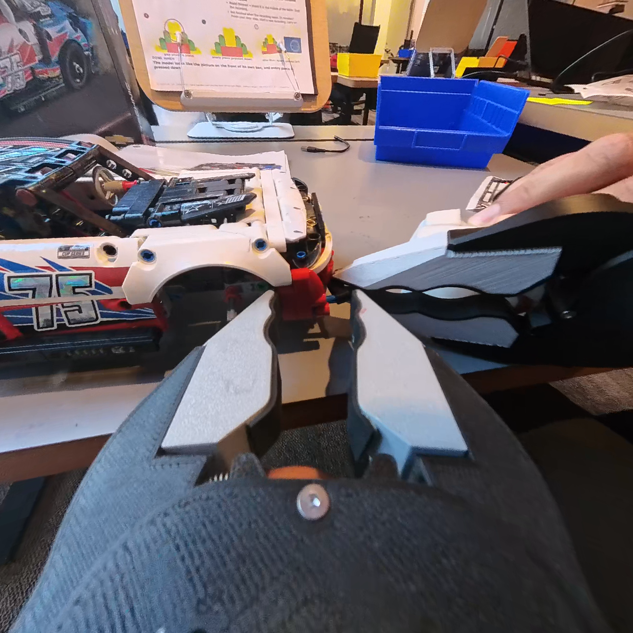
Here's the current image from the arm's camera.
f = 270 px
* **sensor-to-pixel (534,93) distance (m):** 0.57
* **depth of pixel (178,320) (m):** 0.18
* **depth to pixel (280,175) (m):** 0.19
